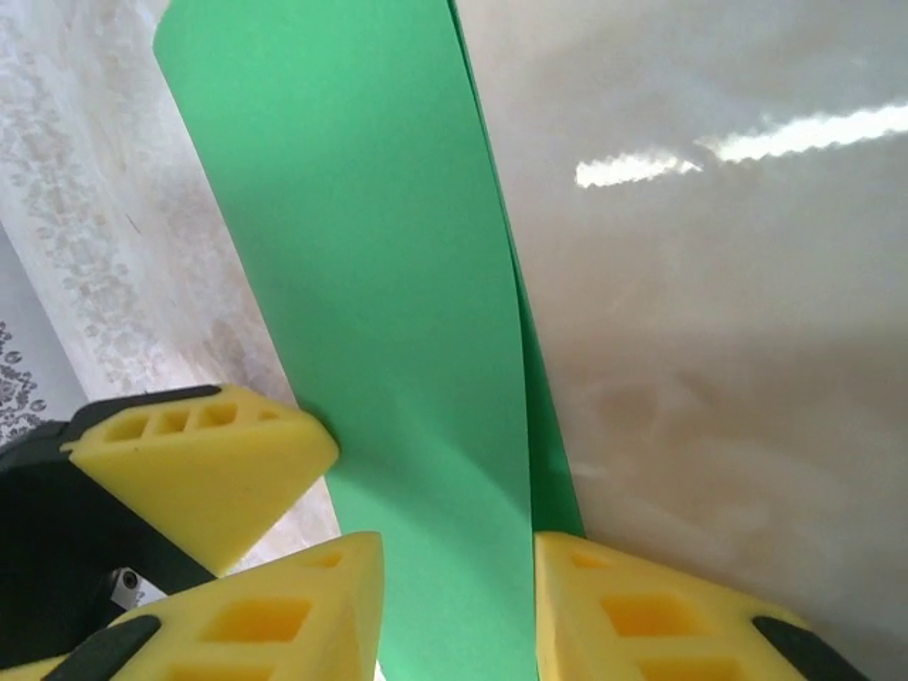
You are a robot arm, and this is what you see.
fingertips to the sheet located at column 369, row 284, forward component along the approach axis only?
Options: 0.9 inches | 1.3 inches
1.3 inches
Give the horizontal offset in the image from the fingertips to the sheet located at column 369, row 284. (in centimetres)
left by 1.7 centimetres
